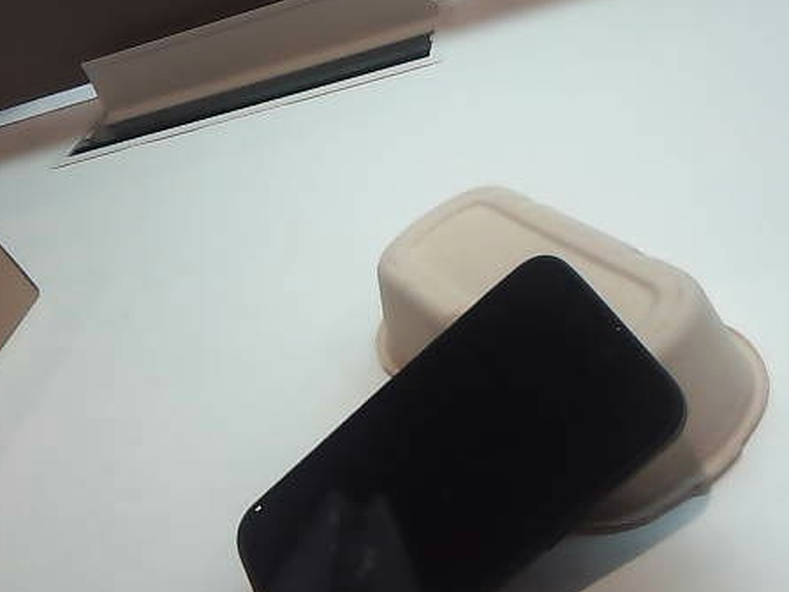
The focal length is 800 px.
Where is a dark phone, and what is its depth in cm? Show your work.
Pixel: (536, 404)
Endpoints: (379, 392), (530, 559)
Apparent size = sqrt((530 - 379)**2 + (559 - 392)**2) = 225 px
Actual size ~ 8.0 cm
Distance = focal length * actual size / apparent size = 800 * 8.0 / 225 = 28.4 cm
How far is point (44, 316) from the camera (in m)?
0.55
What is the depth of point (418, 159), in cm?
55.1
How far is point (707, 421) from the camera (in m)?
0.29
